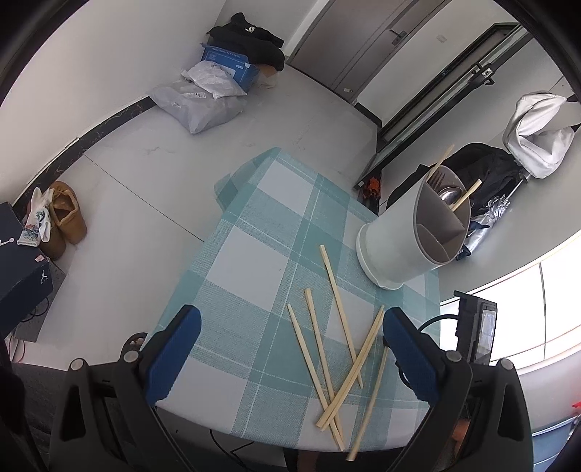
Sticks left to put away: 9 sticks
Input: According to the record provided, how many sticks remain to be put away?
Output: 9 sticks
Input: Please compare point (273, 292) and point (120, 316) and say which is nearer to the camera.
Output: point (273, 292)
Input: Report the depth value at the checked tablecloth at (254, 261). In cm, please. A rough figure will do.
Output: 24
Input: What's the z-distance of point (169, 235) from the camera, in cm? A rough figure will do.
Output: 61
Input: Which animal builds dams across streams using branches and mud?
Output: The beaver builds dams across streams using branches and mud.
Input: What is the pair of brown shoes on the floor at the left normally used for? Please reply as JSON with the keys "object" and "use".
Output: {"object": "pair of brown shoes", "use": "worn on the feet to protect them when walking"}
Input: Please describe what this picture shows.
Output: A gripper with two dark, rounded fingers is held above a table with a checked covering, on which several thin wooden-looking sticks lie near a pale cylindrical container.
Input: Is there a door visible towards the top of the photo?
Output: Yes, a grey door is visible towards the top of the photo.
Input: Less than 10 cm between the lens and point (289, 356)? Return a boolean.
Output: false
